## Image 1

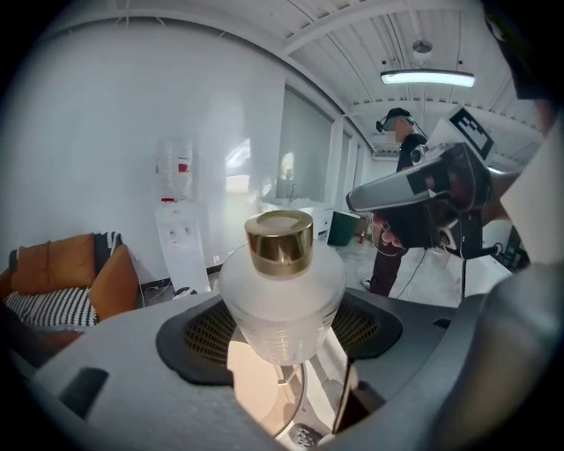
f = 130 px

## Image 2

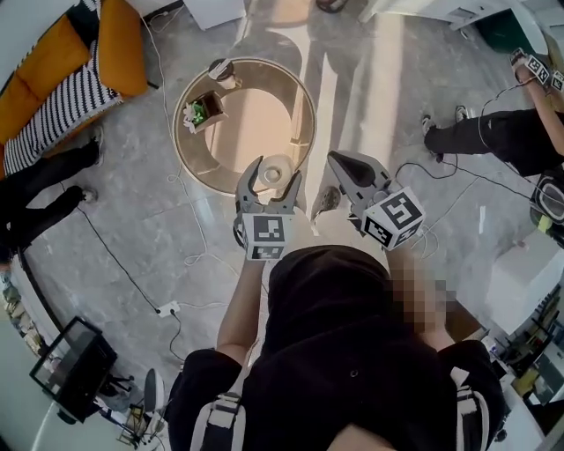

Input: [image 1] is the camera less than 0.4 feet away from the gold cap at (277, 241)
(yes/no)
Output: Yes.
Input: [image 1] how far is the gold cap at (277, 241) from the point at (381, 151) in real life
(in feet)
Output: 21.5 feet.
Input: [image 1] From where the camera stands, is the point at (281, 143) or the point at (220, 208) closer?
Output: The point at (220, 208).
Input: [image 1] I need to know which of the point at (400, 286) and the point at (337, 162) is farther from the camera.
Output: The point at (337, 162).
